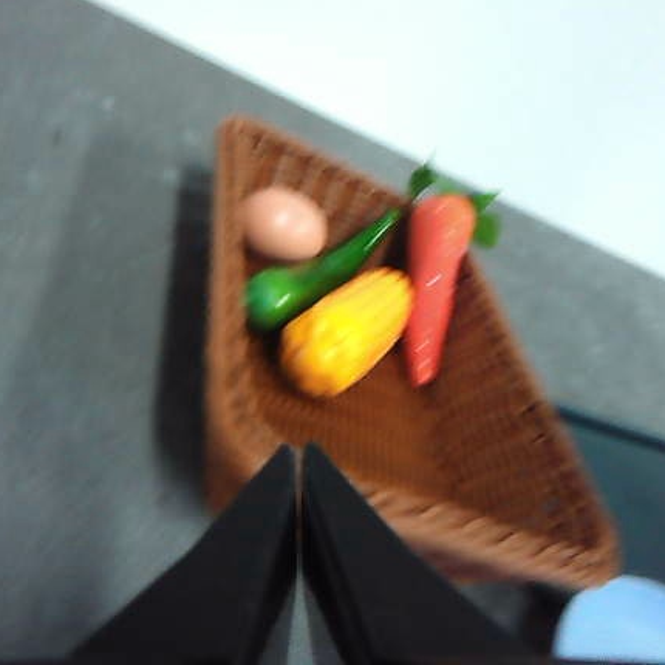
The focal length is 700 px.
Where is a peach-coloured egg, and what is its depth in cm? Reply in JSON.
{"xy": [285, 228], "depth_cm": 42.2}
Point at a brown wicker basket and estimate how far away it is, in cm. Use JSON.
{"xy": [464, 460], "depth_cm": 37.2}
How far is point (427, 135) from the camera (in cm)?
79.8
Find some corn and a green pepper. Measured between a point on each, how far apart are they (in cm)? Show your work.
Corn: pixel (334, 341), depth ≈ 33.1 cm
Green pepper: pixel (282, 293), depth ≈ 35.9 cm
Gap across the image ≈ 3.4 cm
Depth gap = 35.9 - 33.1 = 2.8 cm
Straight-line distance = sqrt(gap across the image^2 + depth gap^2) = sqrt(3.4^2 + 2.8^2) = 4.4 cm
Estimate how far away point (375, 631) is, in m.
0.069
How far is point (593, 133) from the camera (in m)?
0.827
